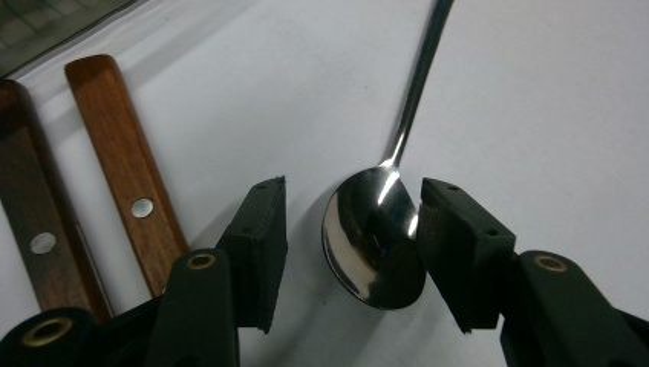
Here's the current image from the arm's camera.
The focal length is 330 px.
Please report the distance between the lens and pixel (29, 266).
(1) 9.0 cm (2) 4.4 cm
1
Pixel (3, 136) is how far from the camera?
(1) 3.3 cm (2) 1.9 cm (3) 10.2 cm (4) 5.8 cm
3
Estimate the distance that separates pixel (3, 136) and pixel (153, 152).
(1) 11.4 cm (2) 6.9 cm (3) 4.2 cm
3
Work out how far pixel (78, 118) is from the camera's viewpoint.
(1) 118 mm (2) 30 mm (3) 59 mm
1
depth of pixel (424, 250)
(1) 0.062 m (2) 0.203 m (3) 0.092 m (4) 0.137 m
3
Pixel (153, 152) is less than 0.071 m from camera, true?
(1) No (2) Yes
1
